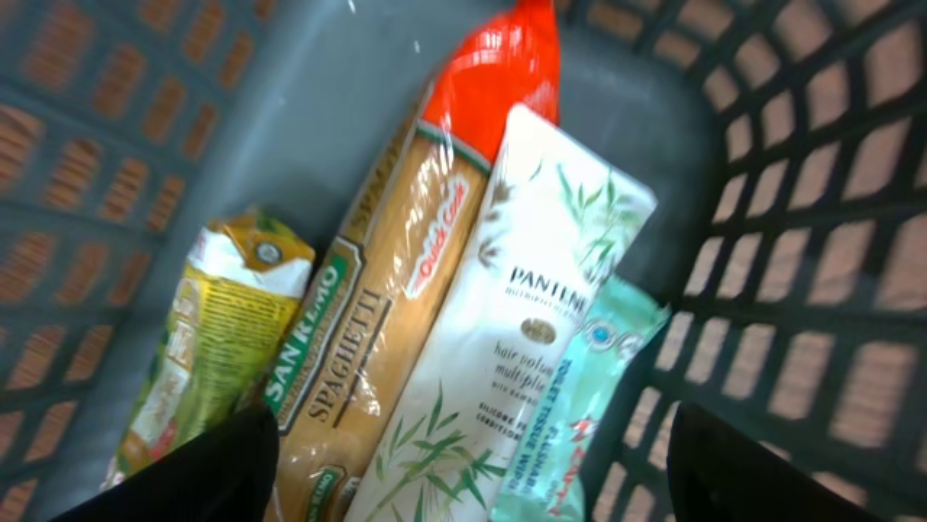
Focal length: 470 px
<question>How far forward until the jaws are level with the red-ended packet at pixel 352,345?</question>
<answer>7.7cm</answer>
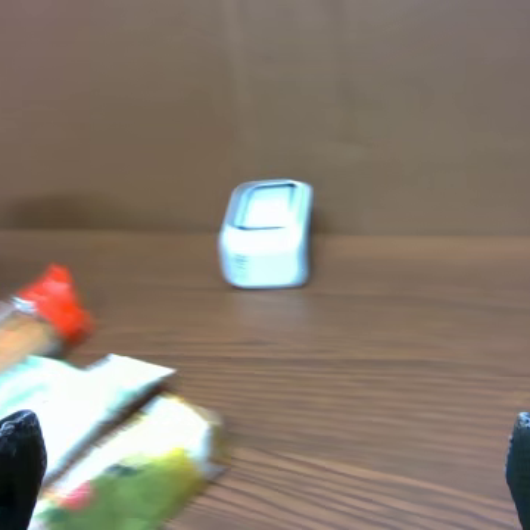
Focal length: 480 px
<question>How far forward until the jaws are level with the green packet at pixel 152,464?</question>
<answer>14.2cm</answer>
